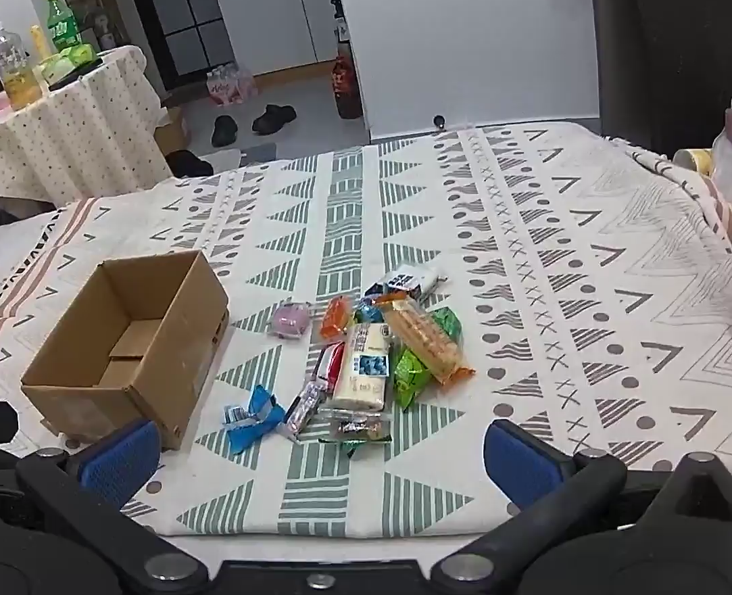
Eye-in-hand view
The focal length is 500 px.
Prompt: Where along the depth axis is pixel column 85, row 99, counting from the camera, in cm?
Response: 97.5 centimetres.

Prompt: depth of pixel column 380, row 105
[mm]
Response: 1772 millimetres.

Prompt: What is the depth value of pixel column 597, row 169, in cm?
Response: 68.0 centimetres.

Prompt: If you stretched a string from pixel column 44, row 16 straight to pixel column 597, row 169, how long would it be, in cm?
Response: 199.3 centimetres.

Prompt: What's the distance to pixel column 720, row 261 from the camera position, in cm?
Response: 47.2 centimetres.

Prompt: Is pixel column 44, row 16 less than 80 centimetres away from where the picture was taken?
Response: No.

